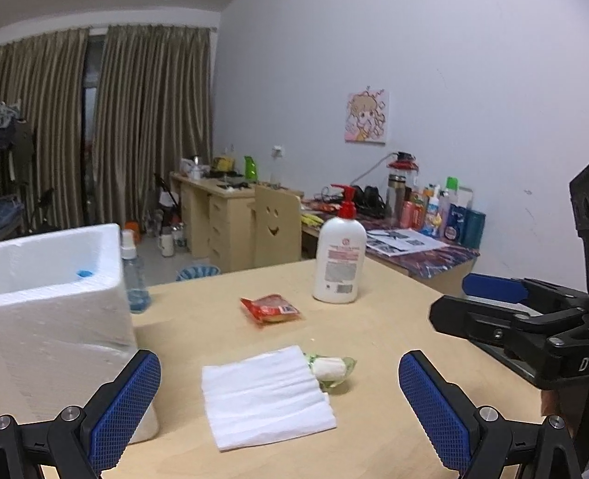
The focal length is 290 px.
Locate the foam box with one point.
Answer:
(31, 303)

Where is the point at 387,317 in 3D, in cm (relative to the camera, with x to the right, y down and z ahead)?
(15.6, 12.7, 44.5)

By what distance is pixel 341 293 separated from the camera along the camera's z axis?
0.468 m

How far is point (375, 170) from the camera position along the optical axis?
4.643 ft

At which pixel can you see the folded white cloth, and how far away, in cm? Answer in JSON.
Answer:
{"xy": [265, 394], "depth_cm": 24.5}

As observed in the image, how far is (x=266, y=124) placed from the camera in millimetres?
2273

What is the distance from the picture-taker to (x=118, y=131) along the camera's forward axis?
2.699m

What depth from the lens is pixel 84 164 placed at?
9.001 ft

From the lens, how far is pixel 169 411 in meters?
0.224

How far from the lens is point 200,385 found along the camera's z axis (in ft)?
0.871

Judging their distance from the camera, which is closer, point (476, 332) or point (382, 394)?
point (476, 332)

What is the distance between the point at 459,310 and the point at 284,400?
0.196 meters

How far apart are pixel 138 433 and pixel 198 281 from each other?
0.343m

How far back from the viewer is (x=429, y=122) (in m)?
1.122

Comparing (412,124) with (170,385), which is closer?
(170,385)

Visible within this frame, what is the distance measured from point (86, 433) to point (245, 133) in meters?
2.838

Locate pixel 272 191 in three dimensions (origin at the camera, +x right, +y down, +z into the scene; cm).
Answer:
(-8.7, -18.9, 111.1)

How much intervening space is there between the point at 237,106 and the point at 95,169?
1.797m

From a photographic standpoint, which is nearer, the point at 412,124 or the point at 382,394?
the point at 382,394
